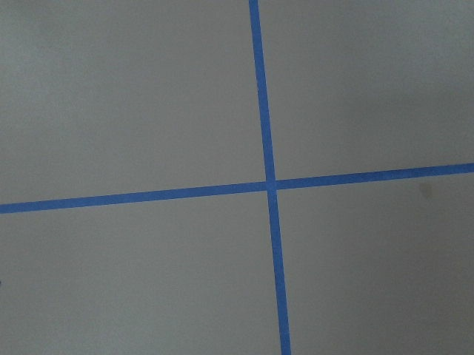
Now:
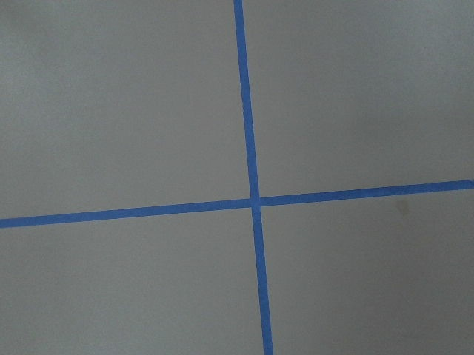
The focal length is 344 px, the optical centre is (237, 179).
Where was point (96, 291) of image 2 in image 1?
[106, 278]
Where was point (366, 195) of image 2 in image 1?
[388, 177]
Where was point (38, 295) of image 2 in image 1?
[46, 282]
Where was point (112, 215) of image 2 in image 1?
[122, 199]
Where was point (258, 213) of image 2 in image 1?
[274, 196]
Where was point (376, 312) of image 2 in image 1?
[397, 298]
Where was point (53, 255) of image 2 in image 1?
[61, 241]
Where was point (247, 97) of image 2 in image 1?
[262, 75]
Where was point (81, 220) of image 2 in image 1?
[90, 204]
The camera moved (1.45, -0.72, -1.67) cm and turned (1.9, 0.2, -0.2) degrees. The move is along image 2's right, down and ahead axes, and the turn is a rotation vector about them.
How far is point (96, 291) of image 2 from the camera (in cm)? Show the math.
Same point in image 1: (106, 278)
Lens distortion: small
With the camera's turn undone = (106, 278) rotated by (-1.9, -0.2, 0.2) degrees = (103, 290)
Disparity in x = 103 - 96 = 7 px, too small to triangulate
Depth ~ 37.8 cm
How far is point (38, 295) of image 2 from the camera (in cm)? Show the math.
Same point in image 1: (46, 282)
Lens distortion: small
With the camera's turn undone = (46, 282) rotated by (-1.9, -0.2, 0.2) degrees = (42, 294)
Disparity in x = 42 - 38 = 4 px, too small to triangulate
Depth ~ 38.0 cm
